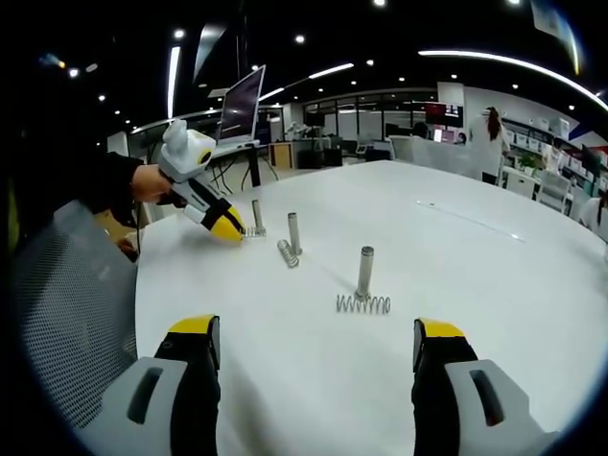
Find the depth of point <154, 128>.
400.3 centimeters
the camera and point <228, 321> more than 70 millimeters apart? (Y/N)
Y
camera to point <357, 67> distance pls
375.9 centimeters
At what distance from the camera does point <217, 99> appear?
436.4 centimeters
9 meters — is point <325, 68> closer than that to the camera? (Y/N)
Y
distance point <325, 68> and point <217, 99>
294.6 centimeters
